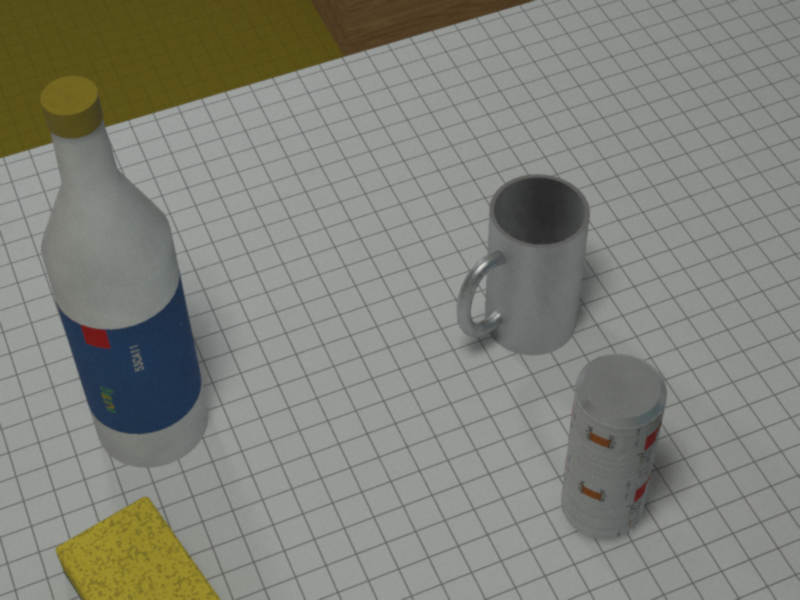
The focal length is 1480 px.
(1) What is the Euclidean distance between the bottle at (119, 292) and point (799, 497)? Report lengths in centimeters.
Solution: 45.7 centimeters.
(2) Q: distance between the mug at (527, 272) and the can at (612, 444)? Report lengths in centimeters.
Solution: 15.8 centimeters.
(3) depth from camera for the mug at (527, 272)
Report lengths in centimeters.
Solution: 97.3 centimeters.
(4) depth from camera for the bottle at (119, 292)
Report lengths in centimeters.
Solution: 84.7 centimeters.
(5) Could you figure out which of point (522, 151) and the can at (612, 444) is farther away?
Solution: Point (522, 151).
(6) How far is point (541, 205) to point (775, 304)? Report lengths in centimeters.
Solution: 19.4 centimeters.
